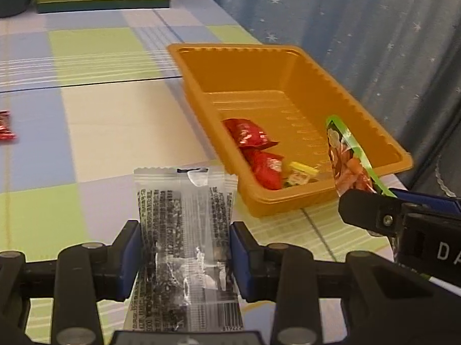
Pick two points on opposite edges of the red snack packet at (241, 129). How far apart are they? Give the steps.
Actual size: about 5.5 cm
Edges: (229, 118), (263, 149)
Apparent size = sqrt((263 - 229)^2 + (149 - 118)^2) = 46 px
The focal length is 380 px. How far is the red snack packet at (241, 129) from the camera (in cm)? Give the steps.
Depth = focal length * actual size / apparent size = 380 * 5.5 / 46 = 45.4 cm
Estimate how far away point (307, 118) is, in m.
0.52
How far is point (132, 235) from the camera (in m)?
0.13
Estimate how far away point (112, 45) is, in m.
0.59
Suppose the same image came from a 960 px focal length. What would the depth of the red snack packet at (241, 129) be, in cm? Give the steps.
Depth = focal length * actual size / apparent size = 960 * 5.5 / 46 = 114.8 cm
